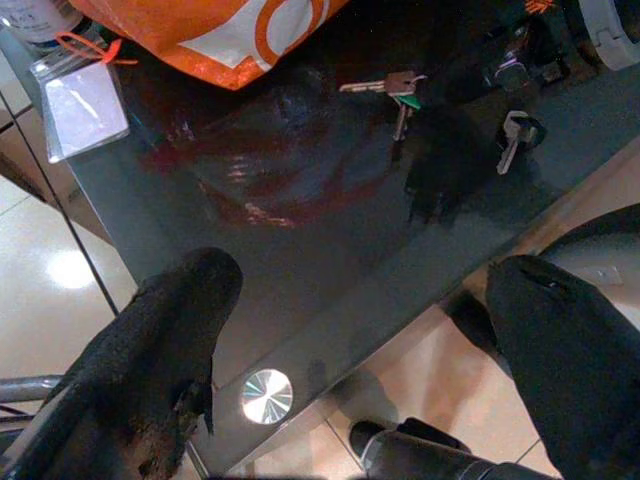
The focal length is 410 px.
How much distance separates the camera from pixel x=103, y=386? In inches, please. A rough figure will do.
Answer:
It's roughly 2 inches from the lens.
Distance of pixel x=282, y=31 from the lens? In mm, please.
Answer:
It's about 287 millimeters away.
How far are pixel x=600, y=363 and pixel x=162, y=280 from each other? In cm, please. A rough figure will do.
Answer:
Around 8 centimeters.
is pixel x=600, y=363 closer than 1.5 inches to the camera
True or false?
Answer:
false
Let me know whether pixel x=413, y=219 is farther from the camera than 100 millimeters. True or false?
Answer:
true
